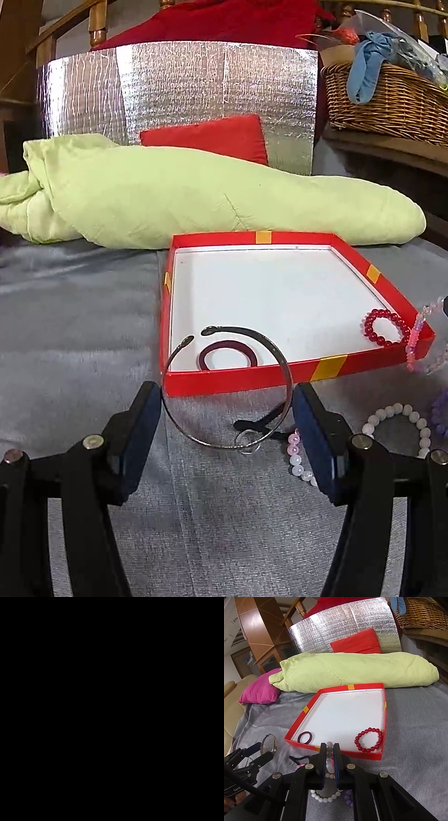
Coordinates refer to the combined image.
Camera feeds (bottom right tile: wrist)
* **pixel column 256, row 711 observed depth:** 24.4 in
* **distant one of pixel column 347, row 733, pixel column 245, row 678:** pixel column 245, row 678
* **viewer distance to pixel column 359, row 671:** 14.2 in
